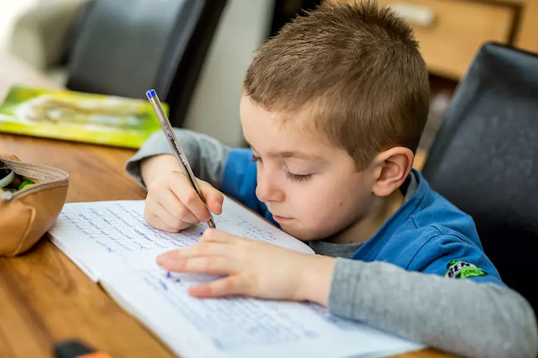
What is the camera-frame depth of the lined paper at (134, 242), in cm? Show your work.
Opposite edges: (50, 230), (312, 251)
Actual size across the view ≈ 24.9 cm
Size in the image = √((312 − 50)² + (251 − 230)²) = 263 px
Focal length ≈ 1150 px
Depth = focal length × actual size / size in the image = 1150 × 24.9 / 263 = 108.9 cm
